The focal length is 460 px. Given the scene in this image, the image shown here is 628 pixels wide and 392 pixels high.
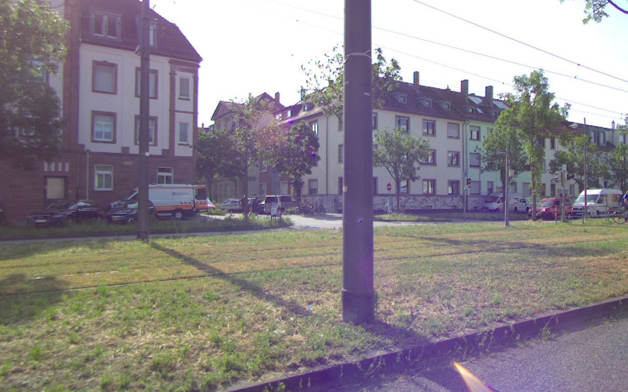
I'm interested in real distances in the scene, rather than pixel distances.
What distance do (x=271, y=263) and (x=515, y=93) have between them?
22.3 metres

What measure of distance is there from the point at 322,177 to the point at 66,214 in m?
29.0

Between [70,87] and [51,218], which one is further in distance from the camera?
[70,87]

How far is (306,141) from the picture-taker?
42.4 m

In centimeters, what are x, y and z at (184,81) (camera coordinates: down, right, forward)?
(-862, -1001, 3598)

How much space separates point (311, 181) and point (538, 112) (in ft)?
95.8

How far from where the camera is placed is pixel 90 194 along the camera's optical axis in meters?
32.7

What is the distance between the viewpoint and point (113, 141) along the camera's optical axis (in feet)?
110

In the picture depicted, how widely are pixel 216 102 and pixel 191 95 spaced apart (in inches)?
1658

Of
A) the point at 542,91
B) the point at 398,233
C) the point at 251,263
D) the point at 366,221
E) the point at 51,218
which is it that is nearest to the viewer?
the point at 366,221

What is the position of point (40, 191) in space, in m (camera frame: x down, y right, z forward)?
(-0.31, -17.92, 30.98)

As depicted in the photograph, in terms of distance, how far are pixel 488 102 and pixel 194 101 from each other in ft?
132

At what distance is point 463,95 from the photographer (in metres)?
56.9

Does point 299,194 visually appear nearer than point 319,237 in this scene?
No

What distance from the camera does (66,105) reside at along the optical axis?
3169cm

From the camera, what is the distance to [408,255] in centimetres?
977

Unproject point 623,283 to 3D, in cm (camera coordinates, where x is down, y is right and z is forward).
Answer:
(121, 443, 632)

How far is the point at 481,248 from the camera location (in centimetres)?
1119

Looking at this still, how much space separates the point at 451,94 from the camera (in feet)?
186

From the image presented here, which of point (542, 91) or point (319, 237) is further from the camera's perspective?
point (542, 91)

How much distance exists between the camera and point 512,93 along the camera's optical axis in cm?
2628

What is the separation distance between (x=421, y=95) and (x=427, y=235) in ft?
126

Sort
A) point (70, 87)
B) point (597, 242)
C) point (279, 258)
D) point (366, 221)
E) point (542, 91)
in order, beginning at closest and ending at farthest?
point (366, 221), point (279, 258), point (597, 242), point (542, 91), point (70, 87)
